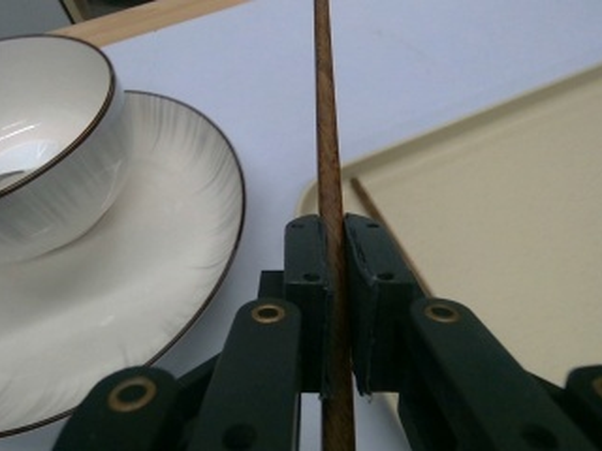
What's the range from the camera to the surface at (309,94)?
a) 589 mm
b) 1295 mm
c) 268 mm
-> c
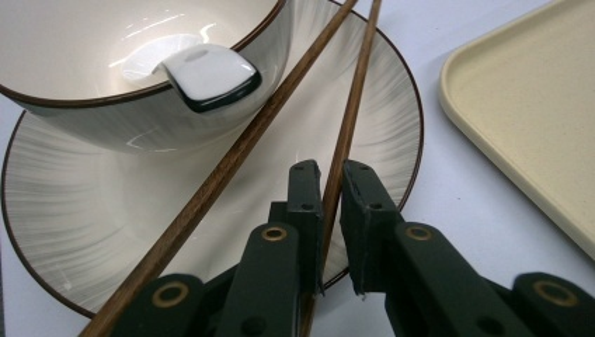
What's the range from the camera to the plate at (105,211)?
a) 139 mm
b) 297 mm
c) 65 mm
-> a
